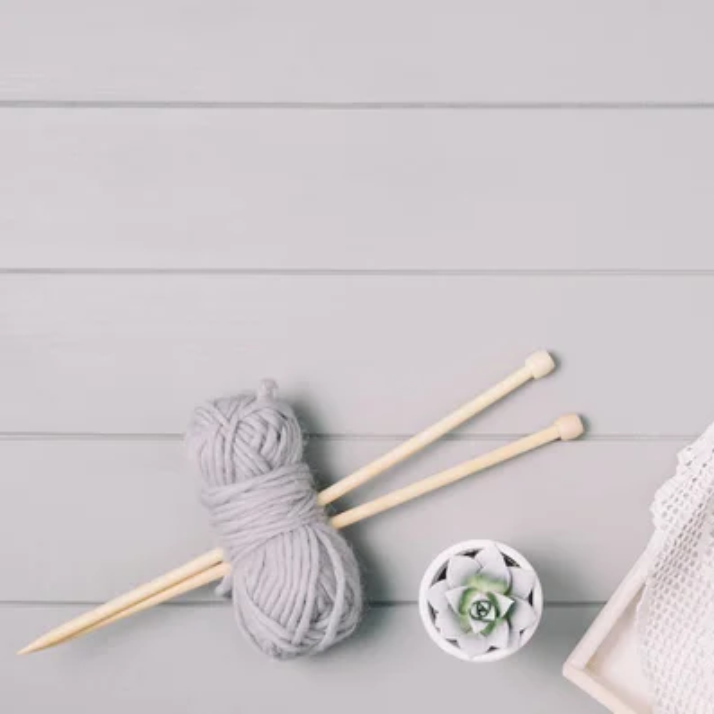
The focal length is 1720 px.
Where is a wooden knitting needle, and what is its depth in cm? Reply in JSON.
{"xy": [326, 495], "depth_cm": 104.4}
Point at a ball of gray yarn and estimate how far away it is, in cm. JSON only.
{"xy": [272, 526], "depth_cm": 100.8}
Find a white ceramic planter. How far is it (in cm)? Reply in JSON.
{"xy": [441, 574], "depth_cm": 99.9}
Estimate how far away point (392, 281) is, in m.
1.084
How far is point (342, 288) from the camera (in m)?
1.086
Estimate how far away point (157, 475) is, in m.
1.092
